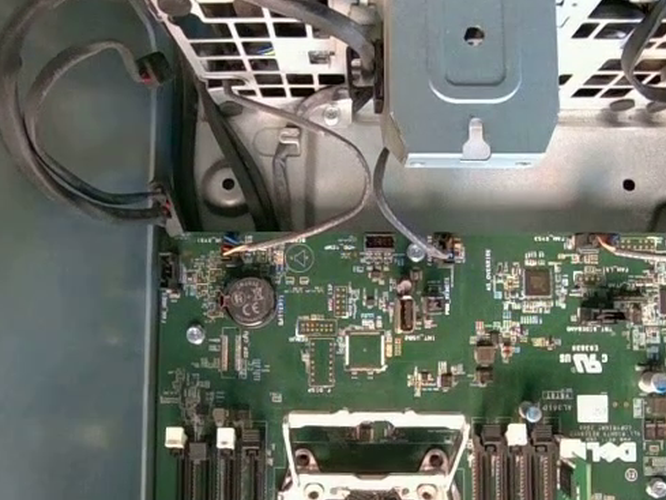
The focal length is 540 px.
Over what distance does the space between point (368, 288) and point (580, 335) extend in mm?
93

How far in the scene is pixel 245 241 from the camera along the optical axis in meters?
0.235

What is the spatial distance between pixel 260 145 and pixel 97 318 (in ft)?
0.381

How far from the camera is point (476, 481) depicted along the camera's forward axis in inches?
8.55

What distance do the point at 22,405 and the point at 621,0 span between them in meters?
0.213

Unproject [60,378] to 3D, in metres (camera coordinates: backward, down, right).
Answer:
(-0.158, 0.038, -0.081)

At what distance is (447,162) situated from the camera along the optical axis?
15.9 cm

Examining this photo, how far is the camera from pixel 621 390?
22.2 cm

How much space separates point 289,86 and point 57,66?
0.115 m

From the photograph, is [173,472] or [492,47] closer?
[492,47]

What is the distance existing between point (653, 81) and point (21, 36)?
9.06 inches

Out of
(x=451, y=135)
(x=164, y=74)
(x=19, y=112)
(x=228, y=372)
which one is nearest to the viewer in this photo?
(x=19, y=112)

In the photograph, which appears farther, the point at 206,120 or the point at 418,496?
the point at 206,120

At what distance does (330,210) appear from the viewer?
0.826ft

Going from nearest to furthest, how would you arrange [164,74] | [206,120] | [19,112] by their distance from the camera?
[19,112] < [164,74] < [206,120]

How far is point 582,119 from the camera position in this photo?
0.252 m

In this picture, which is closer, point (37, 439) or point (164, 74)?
point (37, 439)

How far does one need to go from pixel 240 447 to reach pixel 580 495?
13.2cm

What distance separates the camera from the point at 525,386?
22.4cm

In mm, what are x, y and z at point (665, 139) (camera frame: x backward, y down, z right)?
(-249, -51, 154)

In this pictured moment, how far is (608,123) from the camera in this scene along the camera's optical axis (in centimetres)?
25.1

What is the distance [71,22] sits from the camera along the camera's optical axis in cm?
16.6

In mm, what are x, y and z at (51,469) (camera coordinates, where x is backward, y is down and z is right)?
(-151, 63, -81)
